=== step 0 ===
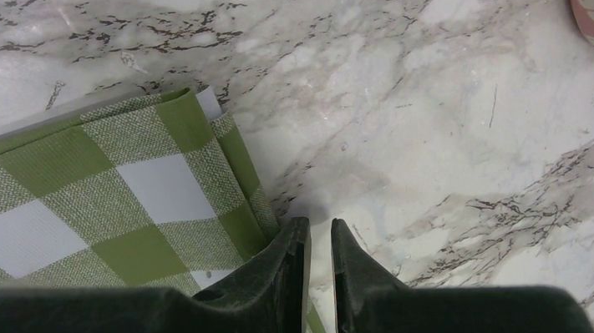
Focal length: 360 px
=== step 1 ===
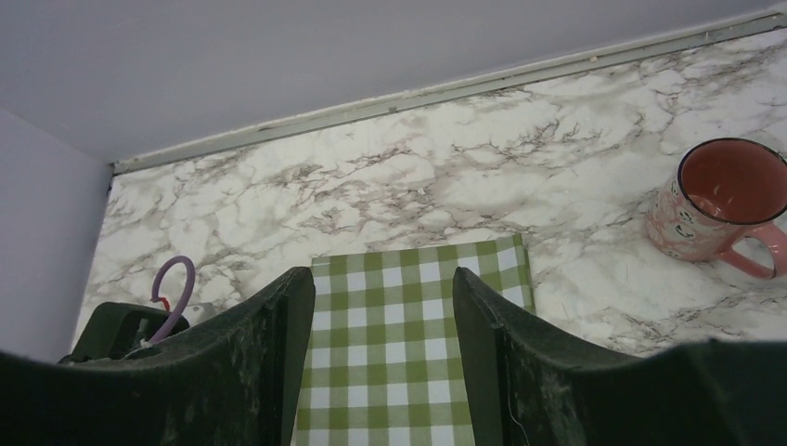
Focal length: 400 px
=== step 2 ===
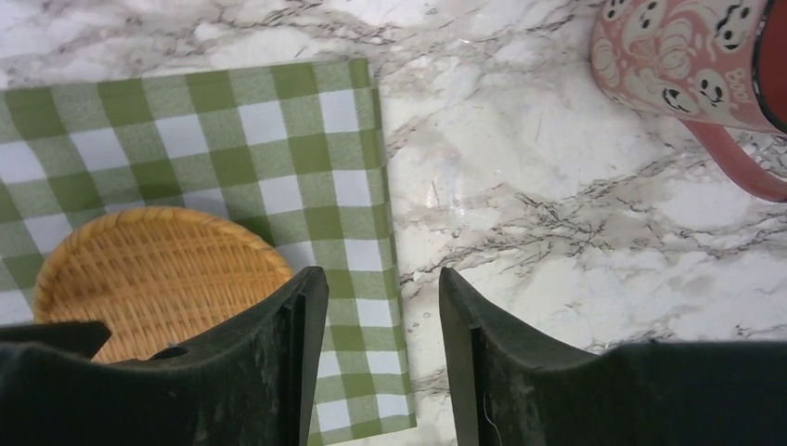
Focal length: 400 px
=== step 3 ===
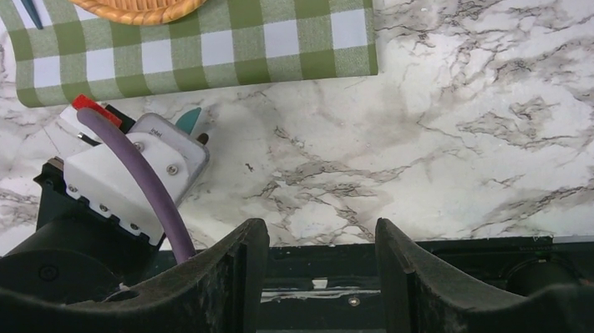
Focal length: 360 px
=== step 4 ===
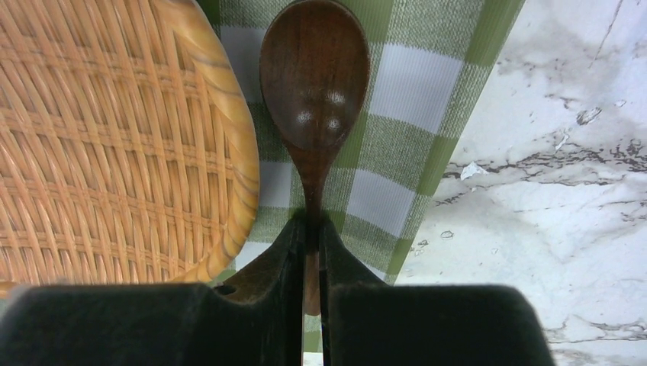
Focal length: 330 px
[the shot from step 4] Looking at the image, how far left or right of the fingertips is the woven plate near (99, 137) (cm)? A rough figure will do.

7 cm to the left

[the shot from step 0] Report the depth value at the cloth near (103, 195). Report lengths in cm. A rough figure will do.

11 cm

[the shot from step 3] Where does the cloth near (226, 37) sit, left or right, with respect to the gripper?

left

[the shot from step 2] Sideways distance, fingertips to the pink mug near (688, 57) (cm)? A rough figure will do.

14 cm to the right

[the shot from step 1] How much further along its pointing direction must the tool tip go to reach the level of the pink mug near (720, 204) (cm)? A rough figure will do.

20 cm

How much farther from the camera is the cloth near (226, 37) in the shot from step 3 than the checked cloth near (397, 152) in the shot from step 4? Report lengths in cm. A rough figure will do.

15 cm

